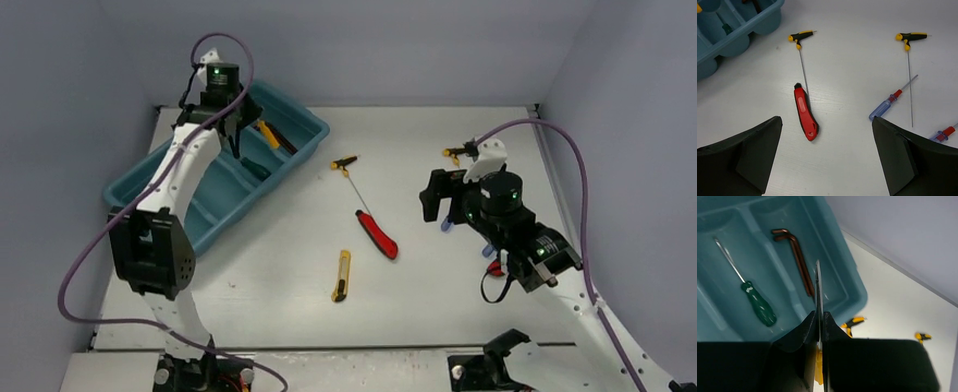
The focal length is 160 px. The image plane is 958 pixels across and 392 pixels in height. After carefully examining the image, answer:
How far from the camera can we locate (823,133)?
1.289 ft

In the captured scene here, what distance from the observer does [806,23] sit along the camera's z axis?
0.504m

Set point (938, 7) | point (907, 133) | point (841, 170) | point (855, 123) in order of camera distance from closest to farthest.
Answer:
point (907, 133)
point (841, 170)
point (855, 123)
point (938, 7)

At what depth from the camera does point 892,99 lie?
0.379 metres

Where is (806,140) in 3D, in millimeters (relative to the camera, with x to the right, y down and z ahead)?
(-48, 105, 395)

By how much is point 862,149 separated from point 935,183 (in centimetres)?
31.9

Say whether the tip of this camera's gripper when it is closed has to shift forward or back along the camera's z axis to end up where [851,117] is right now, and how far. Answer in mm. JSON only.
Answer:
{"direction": "forward", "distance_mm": 245}

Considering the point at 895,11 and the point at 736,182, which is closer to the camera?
the point at 736,182

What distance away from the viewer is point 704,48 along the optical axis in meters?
0.502

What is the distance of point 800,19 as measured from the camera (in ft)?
1.685

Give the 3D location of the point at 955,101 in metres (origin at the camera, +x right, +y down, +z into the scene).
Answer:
(0.298, 0.010, 0.367)

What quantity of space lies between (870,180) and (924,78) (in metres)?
0.274

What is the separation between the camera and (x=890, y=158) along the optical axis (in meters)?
0.106

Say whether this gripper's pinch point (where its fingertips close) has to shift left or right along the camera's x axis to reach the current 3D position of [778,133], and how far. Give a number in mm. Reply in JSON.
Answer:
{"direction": "left", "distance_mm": 42}

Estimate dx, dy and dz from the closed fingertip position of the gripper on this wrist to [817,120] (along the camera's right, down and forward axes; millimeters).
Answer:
(-21, 37, 257)

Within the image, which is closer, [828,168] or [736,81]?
[828,168]

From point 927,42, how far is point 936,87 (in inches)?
5.00

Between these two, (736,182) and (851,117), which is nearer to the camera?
(736,182)

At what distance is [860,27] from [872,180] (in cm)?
40.3

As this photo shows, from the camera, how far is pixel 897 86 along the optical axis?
39.8 centimetres

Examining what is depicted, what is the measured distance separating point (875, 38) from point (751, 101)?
0.389 m

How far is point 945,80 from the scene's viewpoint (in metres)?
0.384

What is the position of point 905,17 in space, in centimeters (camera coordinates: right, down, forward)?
(22.8, -22.8, 45.4)

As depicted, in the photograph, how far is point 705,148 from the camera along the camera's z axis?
7.6 centimetres

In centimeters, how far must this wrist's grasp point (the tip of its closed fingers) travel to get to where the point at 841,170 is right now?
25.9

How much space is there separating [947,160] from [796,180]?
37.5 cm

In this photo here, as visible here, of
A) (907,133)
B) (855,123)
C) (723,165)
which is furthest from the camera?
(855,123)
